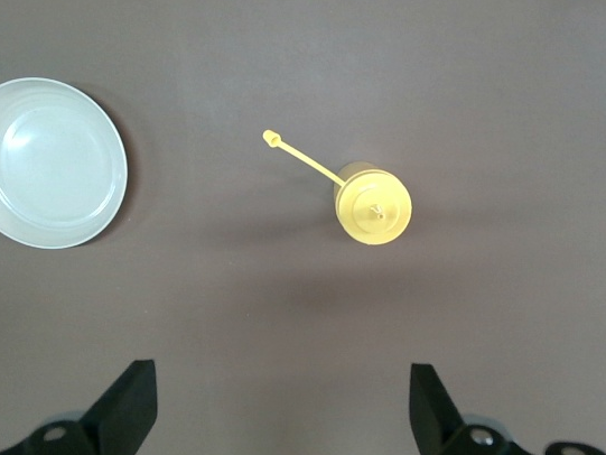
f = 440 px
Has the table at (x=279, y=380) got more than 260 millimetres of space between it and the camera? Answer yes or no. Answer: yes
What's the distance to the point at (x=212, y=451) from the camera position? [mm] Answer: I'd say 602 millimetres.
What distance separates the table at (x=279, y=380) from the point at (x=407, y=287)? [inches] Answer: About 8.2 inches.
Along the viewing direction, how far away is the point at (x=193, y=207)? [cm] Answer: I'd estimate 53.4 centimetres.
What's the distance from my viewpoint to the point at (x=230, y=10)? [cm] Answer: About 48.7 centimetres.
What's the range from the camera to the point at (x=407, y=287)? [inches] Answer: 21.3 inches, roughly.
